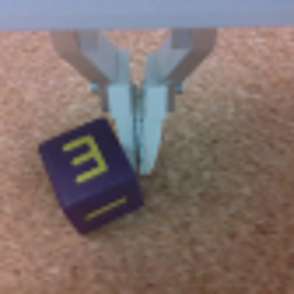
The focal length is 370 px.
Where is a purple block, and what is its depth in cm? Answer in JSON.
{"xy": [92, 180], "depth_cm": 14.8}
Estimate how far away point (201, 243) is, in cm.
17.5
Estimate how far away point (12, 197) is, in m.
0.192
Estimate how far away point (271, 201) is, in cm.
18.3
